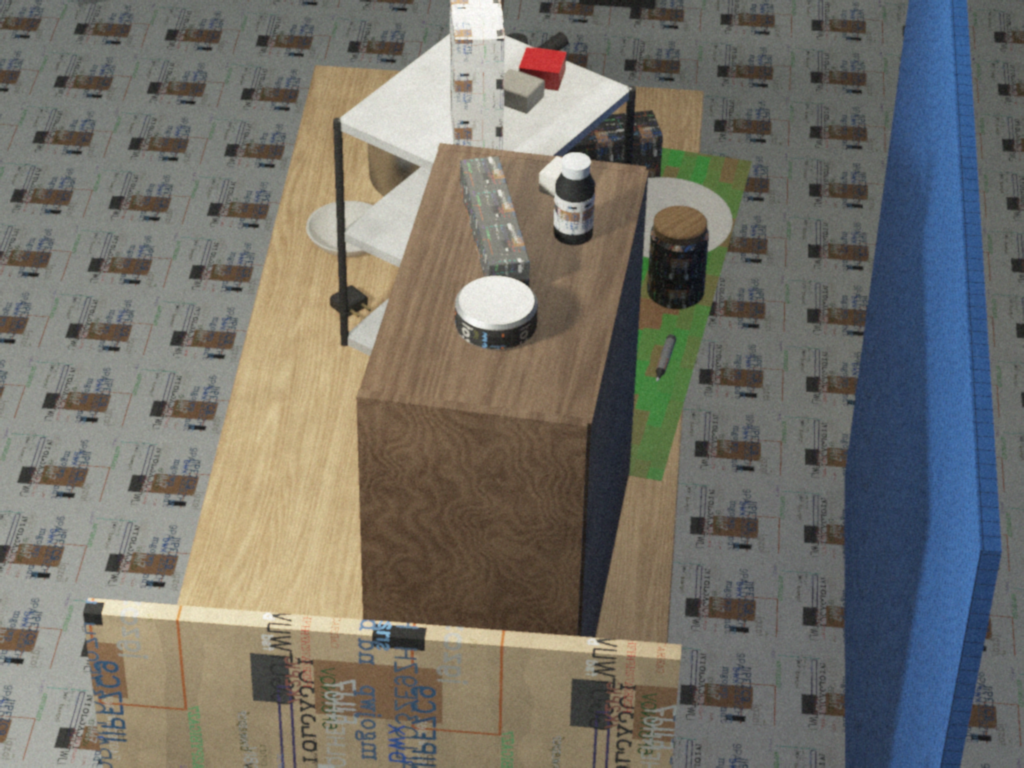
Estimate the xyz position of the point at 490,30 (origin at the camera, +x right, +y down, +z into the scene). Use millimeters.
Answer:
(-25, -405, 3088)

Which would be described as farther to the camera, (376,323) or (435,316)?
(376,323)

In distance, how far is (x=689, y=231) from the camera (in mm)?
3466

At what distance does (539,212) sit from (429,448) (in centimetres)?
34.3

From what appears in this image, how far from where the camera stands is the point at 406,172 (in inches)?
143.86

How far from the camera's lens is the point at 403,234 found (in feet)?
10.997

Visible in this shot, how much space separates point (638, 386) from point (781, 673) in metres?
0.821

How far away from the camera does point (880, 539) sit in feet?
11.827

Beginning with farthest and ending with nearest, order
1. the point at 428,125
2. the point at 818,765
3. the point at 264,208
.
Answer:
1. the point at 264,208
2. the point at 818,765
3. the point at 428,125

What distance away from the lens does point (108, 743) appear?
278.6 cm

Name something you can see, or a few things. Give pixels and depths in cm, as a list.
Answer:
- block (544,66): 328.5 cm
- jar (678,257): 347.3 cm

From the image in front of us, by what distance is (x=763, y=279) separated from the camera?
4780 mm

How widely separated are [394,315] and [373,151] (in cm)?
90.9

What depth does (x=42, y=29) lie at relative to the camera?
17.484ft

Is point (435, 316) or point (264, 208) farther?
point (264, 208)

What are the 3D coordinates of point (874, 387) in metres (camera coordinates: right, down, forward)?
(0.525, 0.005, 3.902)

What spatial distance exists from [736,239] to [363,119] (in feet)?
5.657

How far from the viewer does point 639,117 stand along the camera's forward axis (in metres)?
3.718
